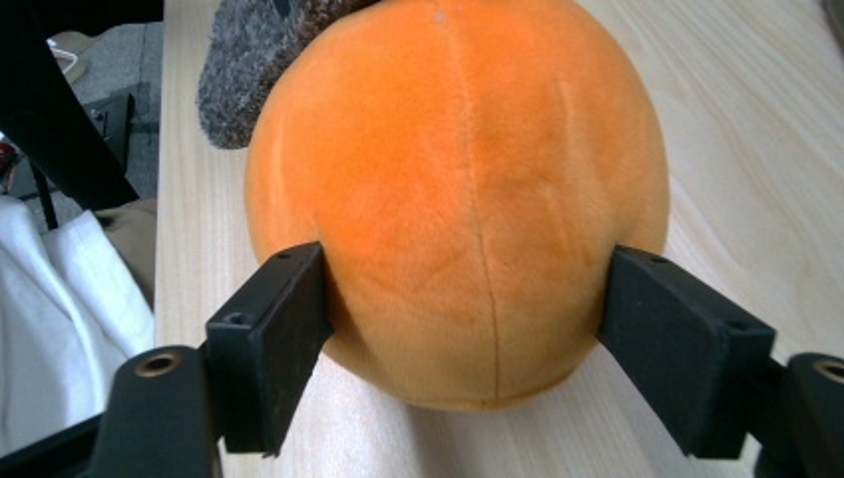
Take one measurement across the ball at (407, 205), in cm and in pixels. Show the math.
Real size ≈ 9.9 cm
Endpoints: (245, 205), (667, 205)
Size in pixels = 667 - 245 = 422 px
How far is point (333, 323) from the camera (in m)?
0.09
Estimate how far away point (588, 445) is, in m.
0.14
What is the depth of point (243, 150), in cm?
22.4
